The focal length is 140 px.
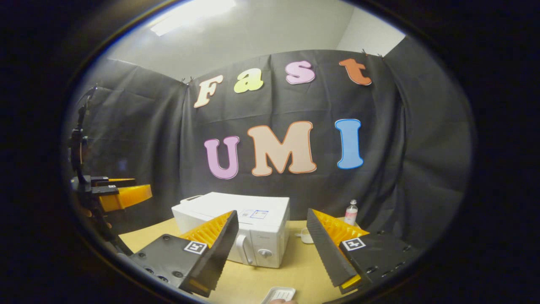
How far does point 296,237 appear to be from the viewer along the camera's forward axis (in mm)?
523

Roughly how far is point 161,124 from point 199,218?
92.8 centimetres

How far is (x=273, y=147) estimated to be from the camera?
738mm

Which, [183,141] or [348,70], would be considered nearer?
[348,70]

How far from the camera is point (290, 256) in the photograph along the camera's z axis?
38.9 centimetres

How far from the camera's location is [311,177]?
689mm

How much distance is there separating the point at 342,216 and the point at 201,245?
81.8 centimetres

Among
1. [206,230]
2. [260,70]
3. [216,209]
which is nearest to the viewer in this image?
[206,230]

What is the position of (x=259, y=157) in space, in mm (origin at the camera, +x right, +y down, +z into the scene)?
(-68, 15, 757)

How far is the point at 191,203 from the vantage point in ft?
1.48

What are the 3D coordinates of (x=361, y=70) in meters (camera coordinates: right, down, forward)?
(0.605, -0.641, 0.579)

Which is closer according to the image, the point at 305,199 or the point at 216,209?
the point at 216,209

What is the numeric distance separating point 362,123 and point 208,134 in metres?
0.97

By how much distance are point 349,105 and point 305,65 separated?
16.85 inches

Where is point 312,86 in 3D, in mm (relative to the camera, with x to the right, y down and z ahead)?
(242, -462, 684)

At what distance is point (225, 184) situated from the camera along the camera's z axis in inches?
32.01

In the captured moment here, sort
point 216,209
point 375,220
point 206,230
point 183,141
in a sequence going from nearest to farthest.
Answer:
point 206,230
point 216,209
point 375,220
point 183,141

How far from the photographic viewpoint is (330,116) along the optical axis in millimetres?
660

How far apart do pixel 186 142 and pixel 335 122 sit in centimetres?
104.1

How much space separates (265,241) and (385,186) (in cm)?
76.7

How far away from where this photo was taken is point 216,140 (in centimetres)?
82.2

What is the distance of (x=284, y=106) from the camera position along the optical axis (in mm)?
728

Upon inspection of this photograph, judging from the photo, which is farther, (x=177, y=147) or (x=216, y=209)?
(x=177, y=147)
